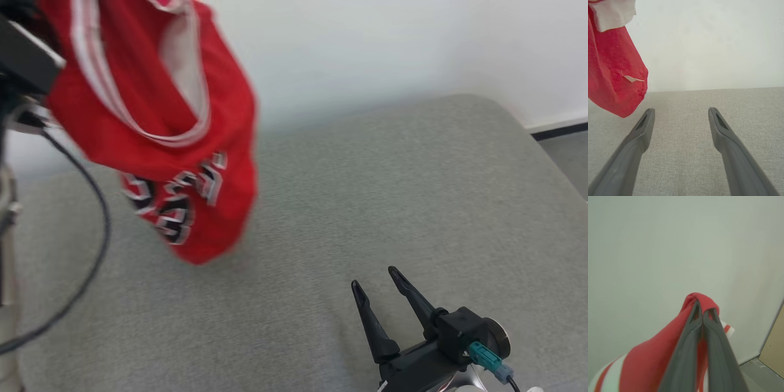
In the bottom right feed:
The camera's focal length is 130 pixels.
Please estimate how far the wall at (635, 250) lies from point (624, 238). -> My estimate is 4.2 cm.
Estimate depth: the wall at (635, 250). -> Maybe 42.4 cm.
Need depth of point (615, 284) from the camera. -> Close to 43.5 cm.
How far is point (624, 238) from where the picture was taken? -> That's 39.8 cm.
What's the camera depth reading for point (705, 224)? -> Roughly 48.4 cm from the viewpoint.
